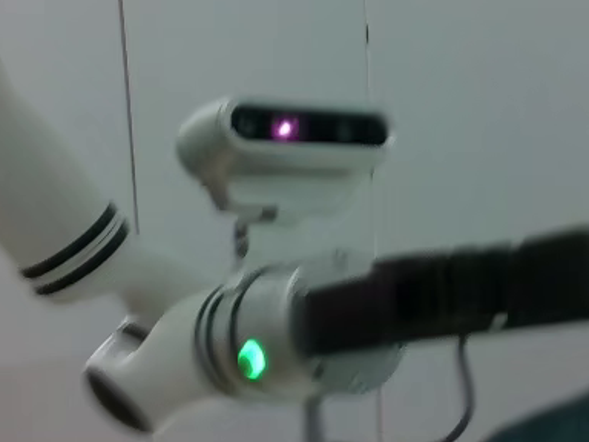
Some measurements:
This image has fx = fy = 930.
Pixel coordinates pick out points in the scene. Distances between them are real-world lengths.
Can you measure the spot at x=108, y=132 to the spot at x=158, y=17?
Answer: 0.18 m
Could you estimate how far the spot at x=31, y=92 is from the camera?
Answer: 1.35 m
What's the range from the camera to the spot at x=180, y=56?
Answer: 1.33 m
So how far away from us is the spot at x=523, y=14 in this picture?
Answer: 1.29 m
